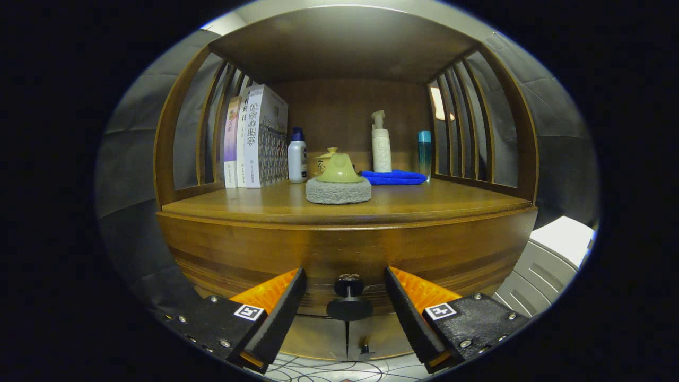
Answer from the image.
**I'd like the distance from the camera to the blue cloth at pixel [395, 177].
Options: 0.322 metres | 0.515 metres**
0.322 metres

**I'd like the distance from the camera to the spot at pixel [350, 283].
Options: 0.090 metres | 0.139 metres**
0.139 metres

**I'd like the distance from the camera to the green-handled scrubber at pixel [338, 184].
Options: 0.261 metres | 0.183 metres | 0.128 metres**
0.183 metres

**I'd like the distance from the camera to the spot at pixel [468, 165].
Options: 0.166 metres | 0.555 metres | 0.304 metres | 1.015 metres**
0.304 metres

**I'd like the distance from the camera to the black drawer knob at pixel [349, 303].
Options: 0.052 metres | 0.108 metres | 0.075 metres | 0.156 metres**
0.108 metres

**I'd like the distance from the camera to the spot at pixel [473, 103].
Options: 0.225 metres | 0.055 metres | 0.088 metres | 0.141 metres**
0.225 metres

